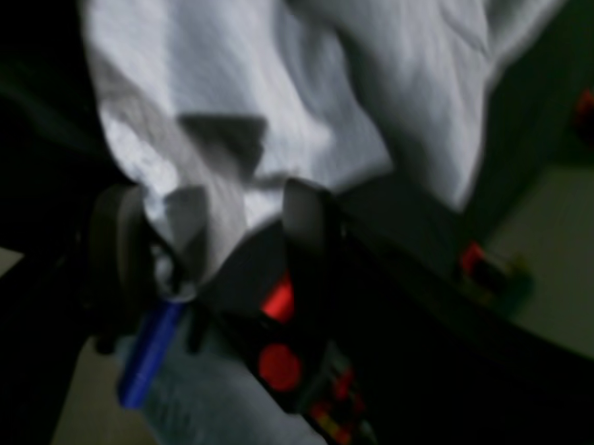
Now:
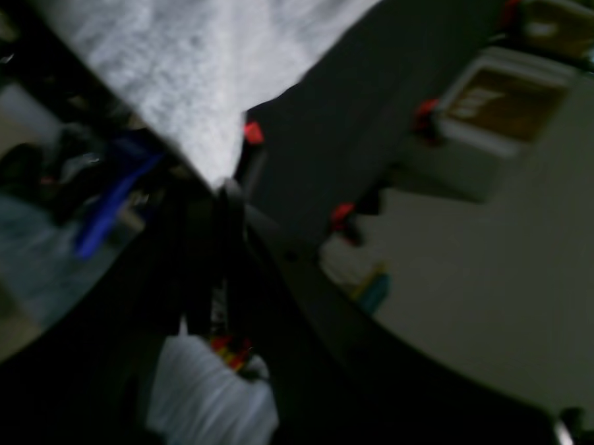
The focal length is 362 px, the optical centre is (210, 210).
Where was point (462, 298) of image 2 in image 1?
out of view
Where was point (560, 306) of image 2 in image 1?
out of view
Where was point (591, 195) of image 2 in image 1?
out of view
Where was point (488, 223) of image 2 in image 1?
out of view
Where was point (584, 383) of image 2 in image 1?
out of view
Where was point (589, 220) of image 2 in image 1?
out of view
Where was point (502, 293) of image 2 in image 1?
out of view
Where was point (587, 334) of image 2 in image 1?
out of view
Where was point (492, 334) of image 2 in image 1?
out of view
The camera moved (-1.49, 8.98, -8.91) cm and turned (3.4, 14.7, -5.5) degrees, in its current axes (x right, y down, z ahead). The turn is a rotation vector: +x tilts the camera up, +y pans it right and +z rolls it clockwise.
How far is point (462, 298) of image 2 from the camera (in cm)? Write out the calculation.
In image 1: out of view, so can't triangulate
Depth by eye ≈ 169.2 cm
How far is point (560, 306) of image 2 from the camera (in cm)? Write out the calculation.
In image 1: out of view, so can't triangulate
Depth by eye ≈ 152.9 cm
